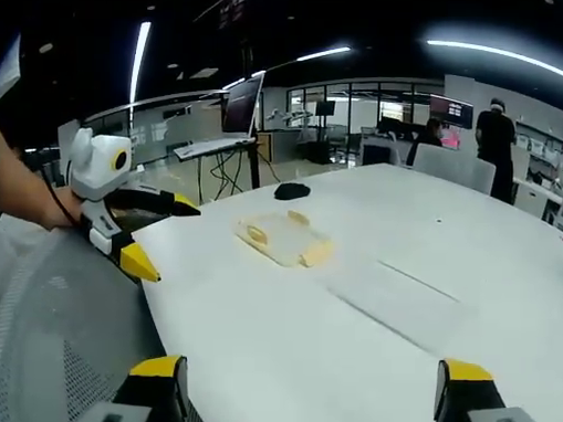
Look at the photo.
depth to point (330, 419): 5 inches
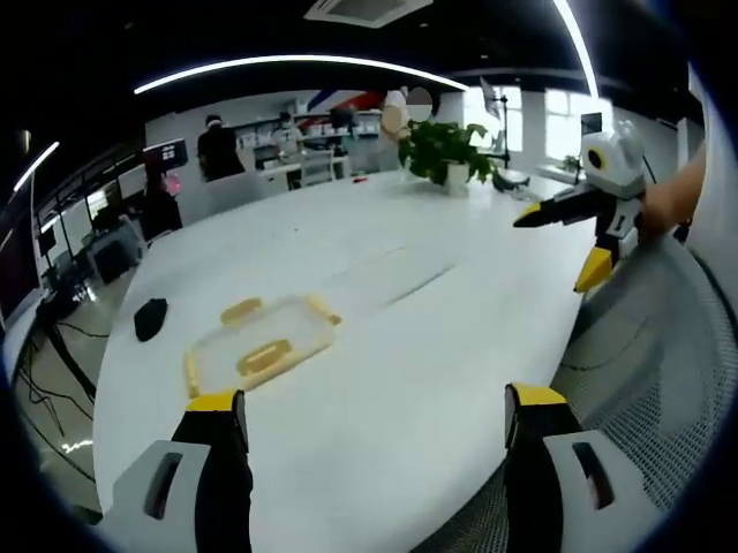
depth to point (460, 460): 6 inches
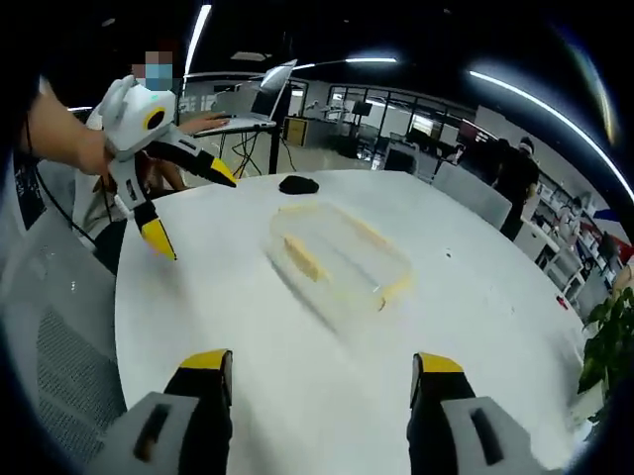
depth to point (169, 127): 7 inches
